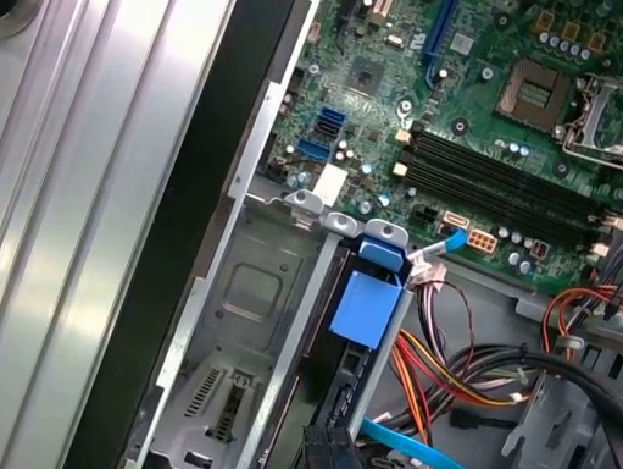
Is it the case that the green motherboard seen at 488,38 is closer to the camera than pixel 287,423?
No.
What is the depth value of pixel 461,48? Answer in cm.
33.4 cm.
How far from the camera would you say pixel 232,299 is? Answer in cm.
34.3 cm.
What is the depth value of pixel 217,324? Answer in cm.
34.2 cm.
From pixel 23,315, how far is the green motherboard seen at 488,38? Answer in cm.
38.1 cm.
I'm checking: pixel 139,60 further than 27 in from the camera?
No.
